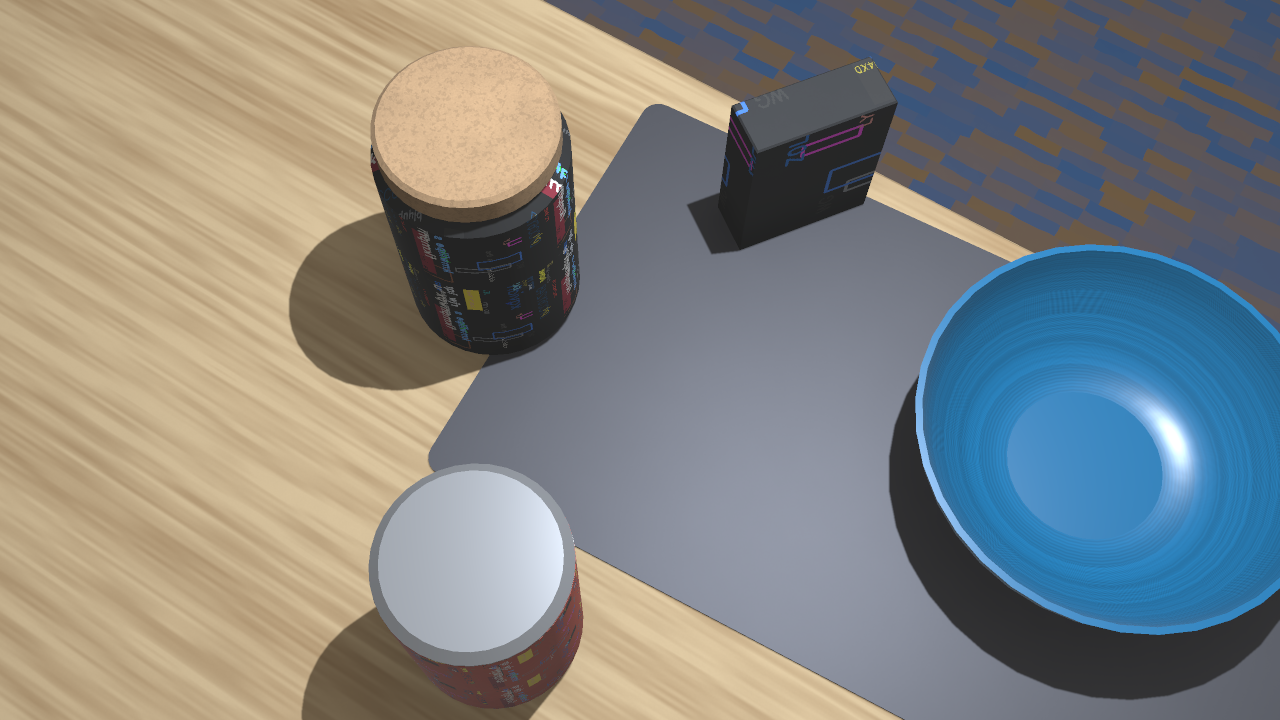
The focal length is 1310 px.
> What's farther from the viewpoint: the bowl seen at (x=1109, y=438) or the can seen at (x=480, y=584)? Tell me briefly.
The bowl.
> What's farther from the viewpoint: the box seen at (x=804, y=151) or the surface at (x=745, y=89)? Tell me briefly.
The surface at (x=745, y=89).
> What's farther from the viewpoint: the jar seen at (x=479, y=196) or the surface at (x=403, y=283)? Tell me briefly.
The surface at (x=403, y=283).
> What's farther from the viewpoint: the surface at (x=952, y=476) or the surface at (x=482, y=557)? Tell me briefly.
The surface at (x=952, y=476).
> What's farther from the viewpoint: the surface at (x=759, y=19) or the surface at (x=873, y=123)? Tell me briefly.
The surface at (x=759, y=19).
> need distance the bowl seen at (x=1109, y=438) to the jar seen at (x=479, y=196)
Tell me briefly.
~31.1 cm
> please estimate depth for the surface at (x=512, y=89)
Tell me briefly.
50.6 cm.
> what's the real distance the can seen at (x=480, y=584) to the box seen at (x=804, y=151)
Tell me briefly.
Close to 24.0 cm.
